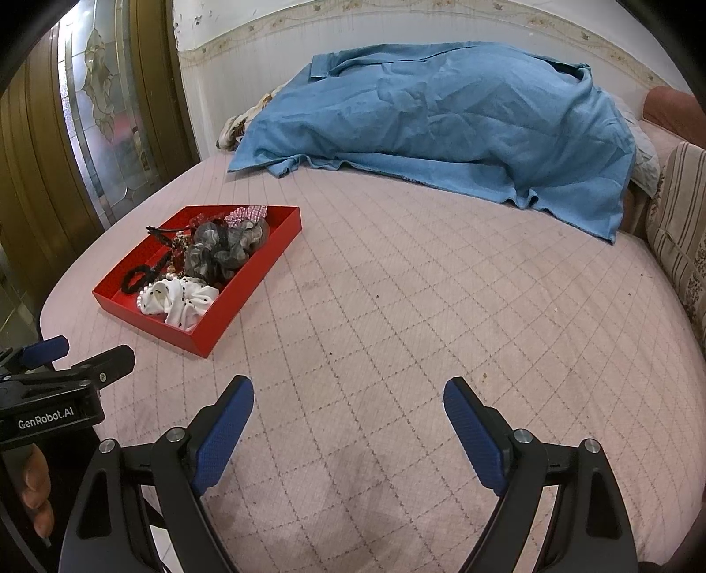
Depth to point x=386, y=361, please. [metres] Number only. 0.221
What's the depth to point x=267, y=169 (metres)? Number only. 0.589
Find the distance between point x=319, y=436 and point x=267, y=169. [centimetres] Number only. 61.8
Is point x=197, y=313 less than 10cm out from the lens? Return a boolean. False
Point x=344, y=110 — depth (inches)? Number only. 19.6
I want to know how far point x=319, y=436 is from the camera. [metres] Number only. 0.176
